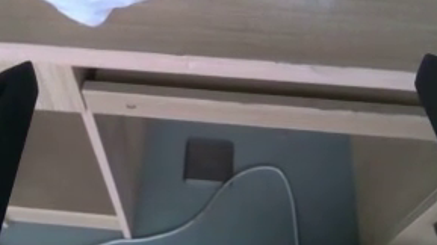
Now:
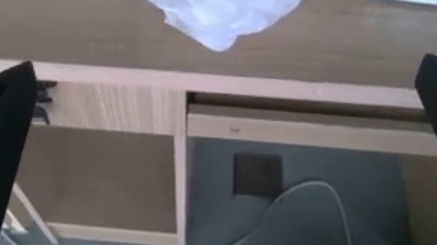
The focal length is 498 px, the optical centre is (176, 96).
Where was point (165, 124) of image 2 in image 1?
[63, 101]
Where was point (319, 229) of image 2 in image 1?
[266, 212]
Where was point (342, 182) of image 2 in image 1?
[291, 167]
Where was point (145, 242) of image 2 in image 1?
[88, 225]
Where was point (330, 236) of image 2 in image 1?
[276, 220]
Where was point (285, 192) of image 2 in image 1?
[234, 177]
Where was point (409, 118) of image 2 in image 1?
[297, 94]
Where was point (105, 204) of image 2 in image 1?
[50, 188]
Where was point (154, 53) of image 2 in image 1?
[31, 28]
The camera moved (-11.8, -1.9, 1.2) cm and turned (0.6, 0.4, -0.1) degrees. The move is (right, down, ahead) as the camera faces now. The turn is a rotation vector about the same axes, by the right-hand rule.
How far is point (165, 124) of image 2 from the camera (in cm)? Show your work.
Match in image 1: (63, 101)
Lens distortion: small
Without the rotation = (63, 101) rotated by (-0.6, -0.4, 0.1) degrees = (59, 106)
Parallax in x = 59 - 165 = -106 px
Pixels from centre = 59 - 176 = -117 px
Depth = (focal length * move right - pixels from centre * move ahead) / parallax = (498 * (-11.8) - (-117) * 1.2) / (-106) = (-5876.4 - (-140.4)) / (-106) = -5736 / (-106) = 54.1 cm
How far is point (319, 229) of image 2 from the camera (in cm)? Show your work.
Match in image 1: (266, 212)
Lens distortion: small
Without the rotation = (266, 212) rotated by (-0.6, -0.4, 0.1) degrees = (262, 218)
Parallax in x = 262 - 319 = -57 px
Pixels from centre = 262 - 176 = 86 px
Depth = (focal length * move right - pixels from centre * move ahead) / parallax = (498 * (-11.8) - 86 * 1.2) / (-57) = (-5876.4 - 103.2) / (-57) = -5979.6 / (-57) = 104.9 cm
